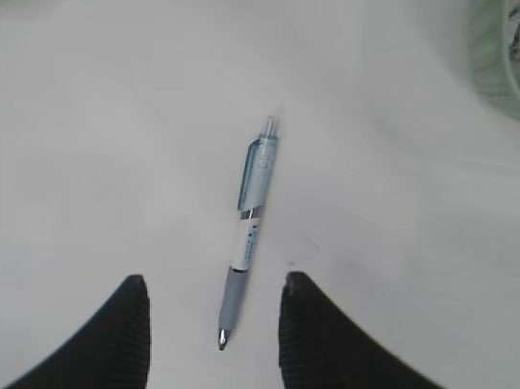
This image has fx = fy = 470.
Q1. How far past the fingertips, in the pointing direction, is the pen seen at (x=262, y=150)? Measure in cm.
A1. Looks like 16.5 cm.

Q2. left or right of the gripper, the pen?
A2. Easy: right.

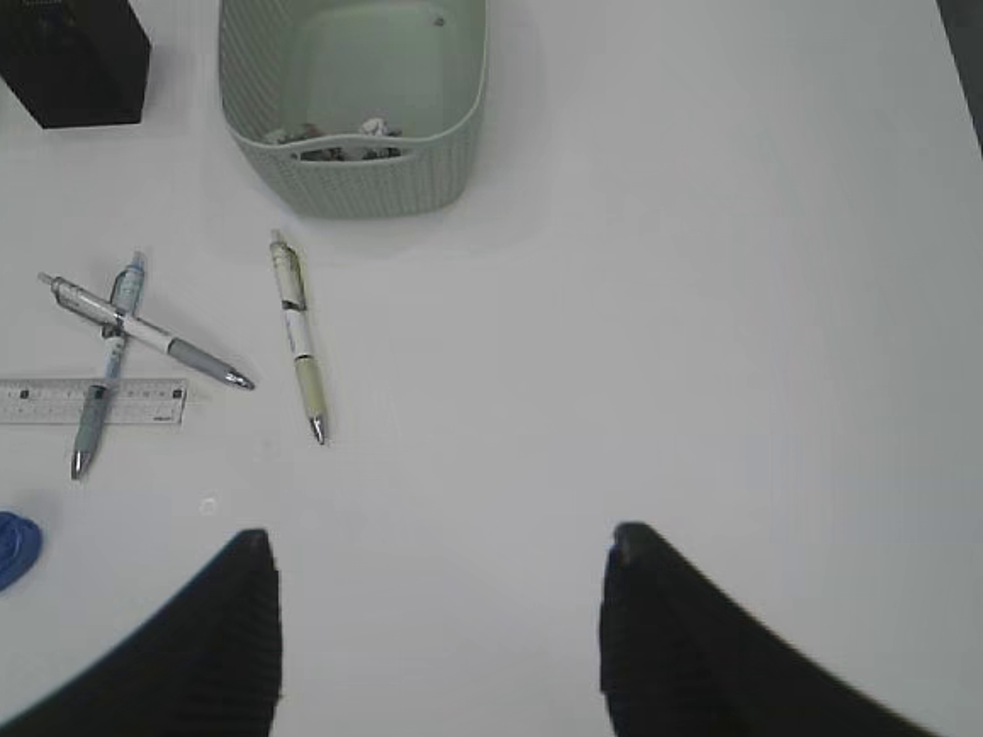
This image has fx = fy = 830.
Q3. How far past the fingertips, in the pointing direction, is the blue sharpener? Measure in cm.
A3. Looks like 29.1 cm.

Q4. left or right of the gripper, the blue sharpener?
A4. Easy: left.

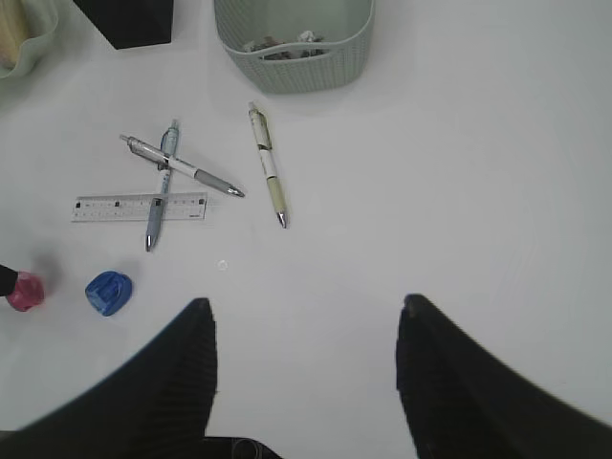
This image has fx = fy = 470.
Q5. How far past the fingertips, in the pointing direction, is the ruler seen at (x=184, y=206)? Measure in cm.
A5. Looks like 35.9 cm.

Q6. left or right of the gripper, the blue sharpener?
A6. Easy: left.

